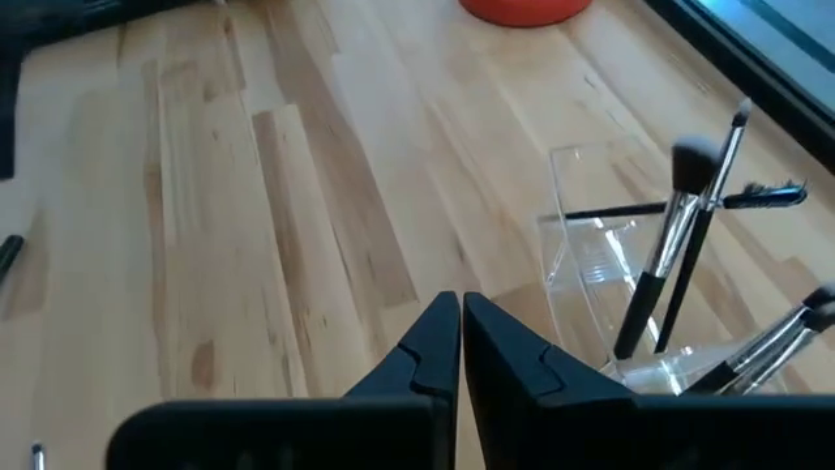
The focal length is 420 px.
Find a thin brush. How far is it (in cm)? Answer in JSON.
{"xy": [726, 167], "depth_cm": 19.4}
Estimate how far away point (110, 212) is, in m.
0.358
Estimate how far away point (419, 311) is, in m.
0.291
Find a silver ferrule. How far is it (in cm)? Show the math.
Location: (683, 204)
Endpoints: (656, 275), (687, 193)
Apparent span = √((687 − 656)² + (275 − 193)²) = 88 px
Real span ≈ 4.4 cm
Depth = focal length × real span ÷ apparent span = 420 × 4.4 ÷ 88 = 21.0 cm
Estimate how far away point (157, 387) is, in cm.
28.2
